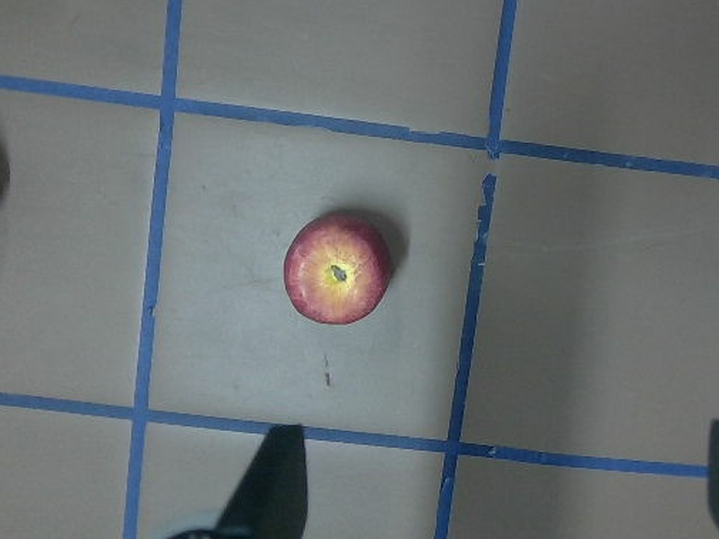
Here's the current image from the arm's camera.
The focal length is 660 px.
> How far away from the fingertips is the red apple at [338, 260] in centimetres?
28.9 centimeters
